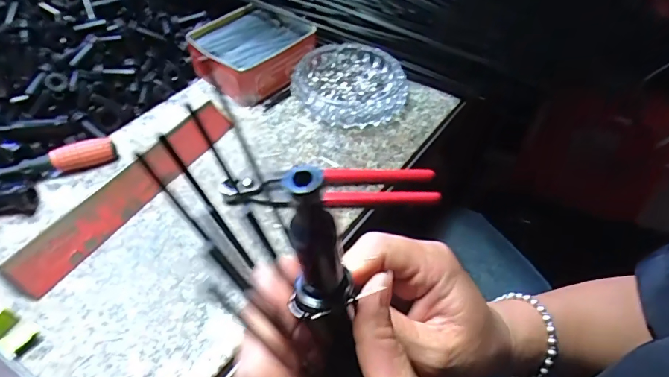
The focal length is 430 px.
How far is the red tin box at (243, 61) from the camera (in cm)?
49.3
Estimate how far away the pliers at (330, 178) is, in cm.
39.4
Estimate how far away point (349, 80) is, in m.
0.454
